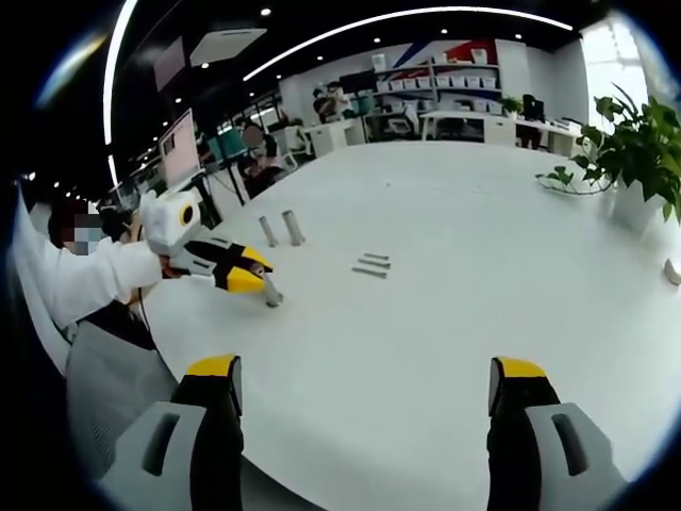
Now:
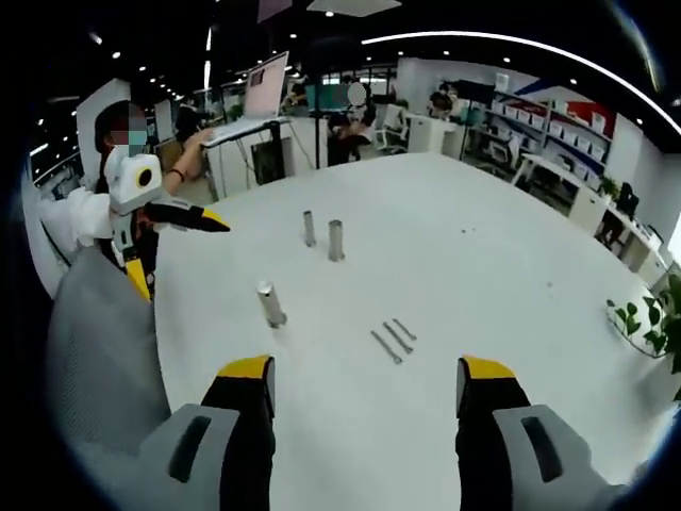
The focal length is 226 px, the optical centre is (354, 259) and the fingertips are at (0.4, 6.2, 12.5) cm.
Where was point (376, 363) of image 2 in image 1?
[367, 285]
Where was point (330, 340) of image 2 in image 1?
[323, 289]
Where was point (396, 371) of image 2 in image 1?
[385, 282]
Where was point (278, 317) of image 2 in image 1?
[275, 299]
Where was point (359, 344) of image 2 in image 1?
[345, 281]
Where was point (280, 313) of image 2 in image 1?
[277, 295]
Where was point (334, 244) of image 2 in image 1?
[293, 231]
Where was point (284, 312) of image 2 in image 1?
[280, 292]
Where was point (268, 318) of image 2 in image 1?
[267, 302]
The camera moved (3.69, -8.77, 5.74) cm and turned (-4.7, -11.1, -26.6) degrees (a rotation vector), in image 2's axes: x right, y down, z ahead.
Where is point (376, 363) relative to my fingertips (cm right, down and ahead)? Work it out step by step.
Same point in image 1: (367, 285)
Lens distortion: too large to triangulate
Estimated depth ≈ 23.2 cm
Right of the camera ≈ 2.4 cm
Down from the camera ≈ 11.5 cm
From the fingertips = (right, down, depth) − fingertips = (2.4, 11.5, 23.2) − (0.4, 6.2, 12.5) = (2.0, 5.3, 10.7) cm
Between the fingers? no
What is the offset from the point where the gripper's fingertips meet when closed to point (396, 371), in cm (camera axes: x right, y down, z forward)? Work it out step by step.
Same point in image 1: (385, 282)
Lens distortion: too large to triangulate
Estimated depth ≈ 22.5 cm
Right of the camera ≈ 4.6 cm
Down from the camera ≈ 12.3 cm
From the fingertips = (right, down, depth) − fingertips = (4.6, 12.3, 22.5) − (0.4, 6.2, 12.5) = (4.2, 6.1, 10.0) cm
Between the fingers? no
